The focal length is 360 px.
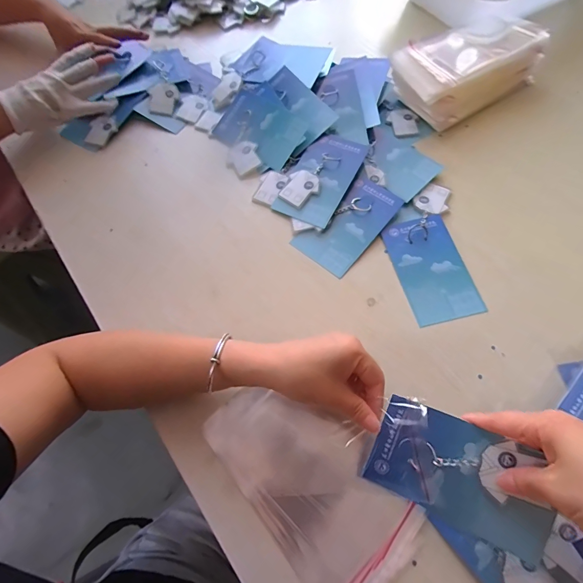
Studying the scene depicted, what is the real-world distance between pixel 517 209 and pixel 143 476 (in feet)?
4.00

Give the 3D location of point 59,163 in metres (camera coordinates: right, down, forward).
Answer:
(-0.341, -0.188, 0.522)

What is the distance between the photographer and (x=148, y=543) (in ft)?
1.61

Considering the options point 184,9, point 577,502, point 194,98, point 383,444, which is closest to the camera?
point 577,502

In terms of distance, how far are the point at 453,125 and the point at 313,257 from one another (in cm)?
30.8

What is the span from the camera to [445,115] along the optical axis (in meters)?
0.51

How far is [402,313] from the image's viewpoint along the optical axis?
1.310 ft

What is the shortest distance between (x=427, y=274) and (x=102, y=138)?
1.667 feet

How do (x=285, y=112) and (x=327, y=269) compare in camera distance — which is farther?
(x=285, y=112)

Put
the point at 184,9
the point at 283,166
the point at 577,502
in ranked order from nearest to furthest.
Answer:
the point at 577,502
the point at 283,166
the point at 184,9

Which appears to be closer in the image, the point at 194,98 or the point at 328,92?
the point at 328,92

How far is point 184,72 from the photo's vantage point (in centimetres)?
59.0

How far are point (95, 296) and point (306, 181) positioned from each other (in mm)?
308

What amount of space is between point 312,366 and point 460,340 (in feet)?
0.62

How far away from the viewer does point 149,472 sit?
1.13m

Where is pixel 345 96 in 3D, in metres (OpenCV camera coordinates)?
(0.080, -0.286, 0.522)

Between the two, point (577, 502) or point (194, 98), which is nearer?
point (577, 502)

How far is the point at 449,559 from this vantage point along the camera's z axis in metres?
0.30

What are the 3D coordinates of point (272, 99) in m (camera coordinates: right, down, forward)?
(-0.028, -0.283, 0.523)

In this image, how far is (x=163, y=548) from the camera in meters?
0.47

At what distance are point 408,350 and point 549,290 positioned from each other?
0.18m

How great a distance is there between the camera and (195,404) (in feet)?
1.17

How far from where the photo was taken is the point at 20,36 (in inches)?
26.18
